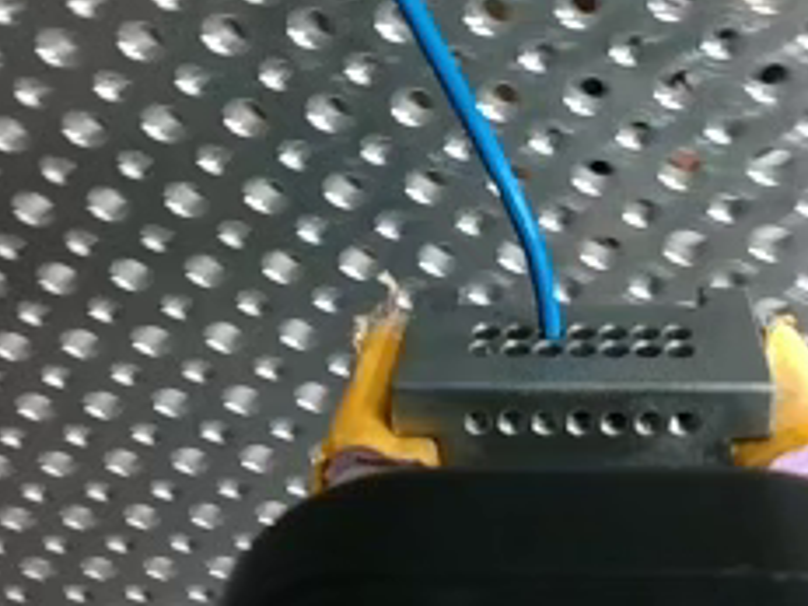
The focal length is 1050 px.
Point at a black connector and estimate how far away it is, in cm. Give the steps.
Location: (582, 401)
Endpoints: (393, 380), (771, 380)
Span in the image = 771 - 393 = 378 px
Real span ~ 4.1 cm
Distance from the camera = focal length * real span / span in the image = 1050 * 4.1 / 378 = 11.4 cm
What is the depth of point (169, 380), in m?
0.284
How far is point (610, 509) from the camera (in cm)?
8.0
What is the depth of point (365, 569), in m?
0.075
